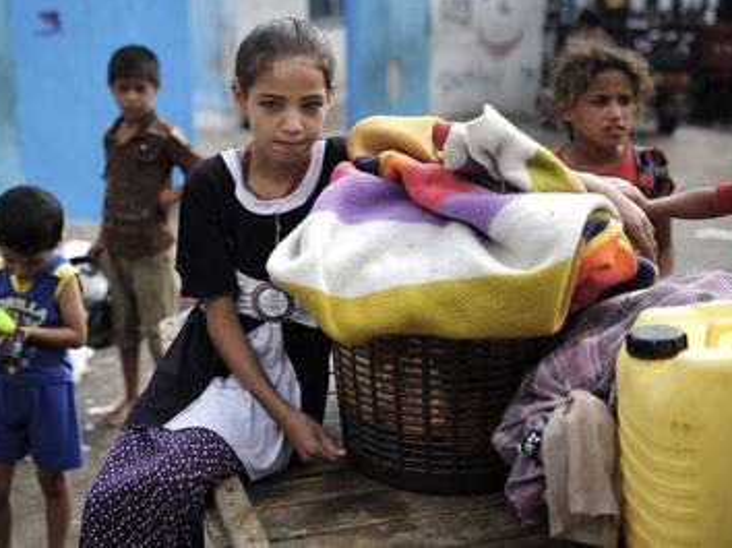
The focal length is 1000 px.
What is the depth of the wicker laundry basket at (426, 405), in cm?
167.4
